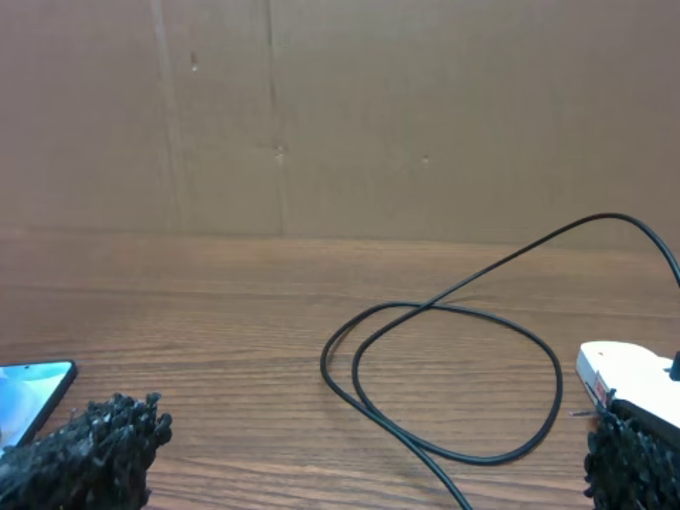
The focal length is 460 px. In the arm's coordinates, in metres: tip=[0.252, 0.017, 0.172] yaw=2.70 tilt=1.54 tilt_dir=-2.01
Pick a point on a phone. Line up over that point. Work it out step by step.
Phone: pixel (31, 384)
Where the gripper would land: below the image
Offset right in the image ≈ -0.269 m
Offset up in the image ≈ 0.200 m
Image right, in the arm's axes = (cos(yaw), sin(yaw)) = (cos(2.70), sin(2.70)) = (-0.904, 0.427)
Image up, in the arm's axes = (-sin(yaw), cos(yaw)) = (-0.427, -0.904)
Move = offset right * image right + offset up * image up = -0.269 * (-0.904, 0.427) + 0.200 * (-0.427, -0.904) = (0.158, -0.296) m
New position = tip + move = (0.252, 0.017) + (0.158, -0.296) = (0.410, -0.279) m
Length of the move = sqrt(0.158^2 + (-0.296)^2) = 0.336 m
Lined up to begin with (within 0.02 m)? 0.336 >= 0.02, so no
